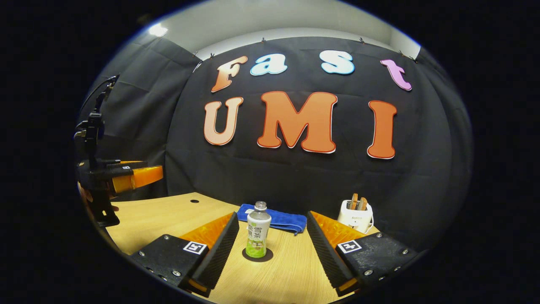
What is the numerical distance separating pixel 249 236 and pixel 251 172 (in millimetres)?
406

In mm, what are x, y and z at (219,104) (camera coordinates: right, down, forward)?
(-328, -374, 769)

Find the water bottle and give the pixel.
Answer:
(257, 230)

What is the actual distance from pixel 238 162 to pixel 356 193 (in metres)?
0.596

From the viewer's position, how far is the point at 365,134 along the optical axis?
479 millimetres

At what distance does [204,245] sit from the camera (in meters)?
0.066

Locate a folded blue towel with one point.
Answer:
(274, 219)

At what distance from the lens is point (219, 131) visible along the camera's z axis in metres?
0.746

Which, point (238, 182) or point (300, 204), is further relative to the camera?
point (238, 182)

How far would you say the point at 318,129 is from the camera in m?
0.549

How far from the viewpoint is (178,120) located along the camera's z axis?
35.42 inches

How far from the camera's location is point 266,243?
1.246 ft

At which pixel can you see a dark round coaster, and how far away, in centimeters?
(266, 256), 30.5 centimeters

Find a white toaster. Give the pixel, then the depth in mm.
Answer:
(355, 213), 344 mm

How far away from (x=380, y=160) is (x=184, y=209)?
0.963 meters

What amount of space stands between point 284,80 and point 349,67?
0.413 meters

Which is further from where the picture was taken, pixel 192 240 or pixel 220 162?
pixel 220 162

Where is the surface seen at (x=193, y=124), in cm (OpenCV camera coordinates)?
(-54.4, -24.8, 82.8)

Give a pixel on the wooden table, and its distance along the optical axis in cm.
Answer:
[168,215], 42.7 cm

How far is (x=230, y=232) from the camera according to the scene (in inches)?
4.20

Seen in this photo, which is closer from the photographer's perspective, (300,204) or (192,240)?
(192,240)

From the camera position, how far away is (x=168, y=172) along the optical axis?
0.877m
